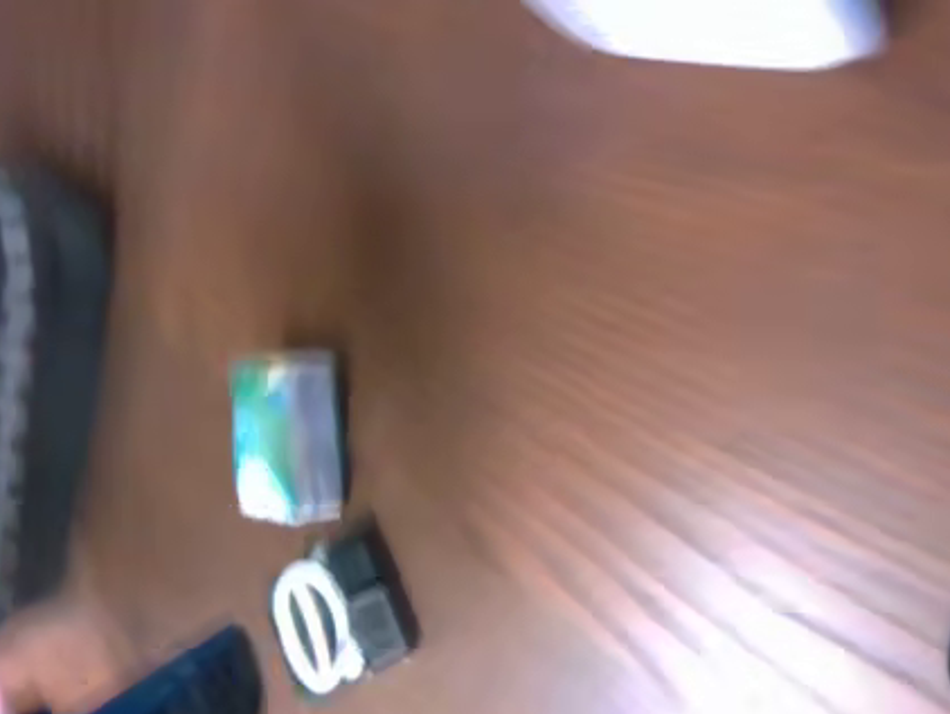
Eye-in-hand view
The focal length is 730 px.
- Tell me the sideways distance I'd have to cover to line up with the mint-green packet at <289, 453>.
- Left by 13.5 cm.
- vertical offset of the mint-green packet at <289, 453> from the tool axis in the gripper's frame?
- Down by 8.6 cm.
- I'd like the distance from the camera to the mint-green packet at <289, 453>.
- Approx. 32.8 cm.
